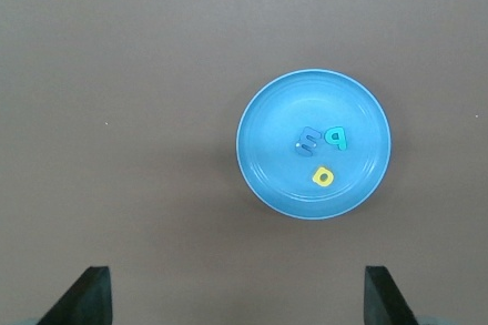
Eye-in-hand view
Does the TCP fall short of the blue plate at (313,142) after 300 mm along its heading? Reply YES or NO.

YES

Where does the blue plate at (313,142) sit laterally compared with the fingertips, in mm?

72 mm right

